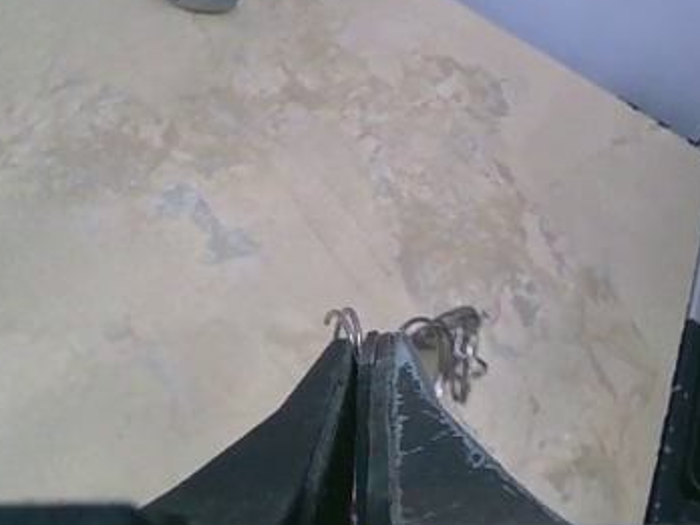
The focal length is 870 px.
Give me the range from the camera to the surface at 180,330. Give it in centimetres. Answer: 40.2 centimetres
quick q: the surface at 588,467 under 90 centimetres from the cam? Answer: yes
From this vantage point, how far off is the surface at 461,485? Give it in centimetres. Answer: 8.6 centimetres
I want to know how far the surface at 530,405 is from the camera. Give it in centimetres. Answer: 44.2 centimetres
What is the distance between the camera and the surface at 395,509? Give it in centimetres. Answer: 7.9 centimetres
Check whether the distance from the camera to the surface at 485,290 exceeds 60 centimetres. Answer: no
